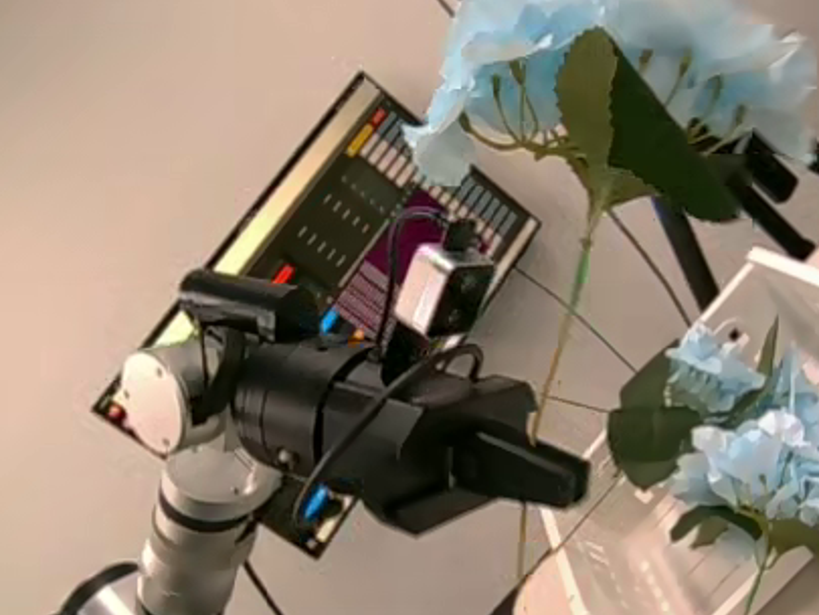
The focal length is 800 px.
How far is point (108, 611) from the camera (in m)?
0.577
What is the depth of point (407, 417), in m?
0.370
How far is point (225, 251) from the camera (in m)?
2.012
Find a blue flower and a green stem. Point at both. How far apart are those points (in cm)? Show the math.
Blue flower: at (704, 375), depth ≈ 73.1 cm
Green stem: at (765, 563), depth ≈ 65.6 cm
Difference in the image plane ≈ 16.2 cm
Depth difference = 73.1 − 65.6 = 7.5 cm
Total distance = √(difference in the image plane² + depth difference²) = √(16.2² + 7.5²) = 17.9 cm
